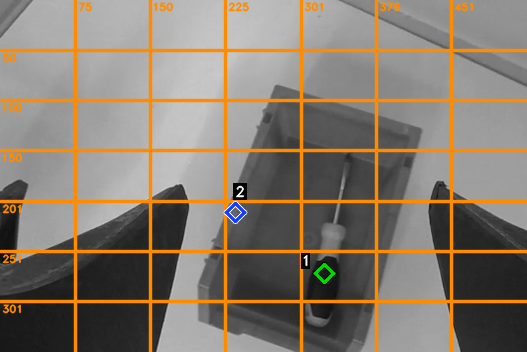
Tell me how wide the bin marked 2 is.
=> 149 mm, roughly.
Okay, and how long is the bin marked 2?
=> It's 239 mm long.
